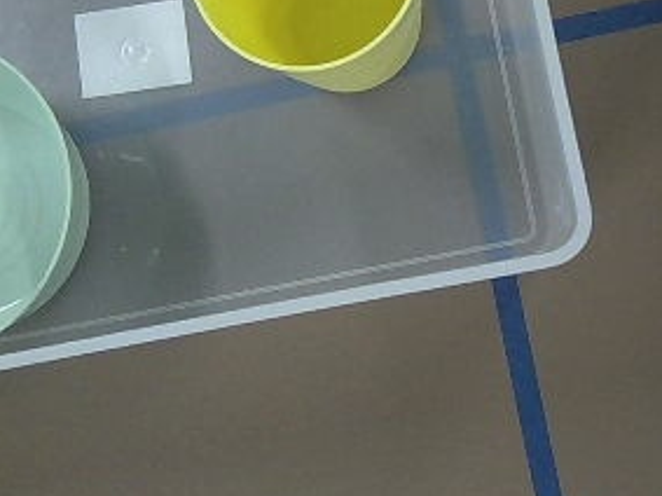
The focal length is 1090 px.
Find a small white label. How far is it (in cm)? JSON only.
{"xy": [134, 47], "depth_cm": 43.6}
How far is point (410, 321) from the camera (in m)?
0.419
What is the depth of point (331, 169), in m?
0.426
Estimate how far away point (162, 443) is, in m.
0.420
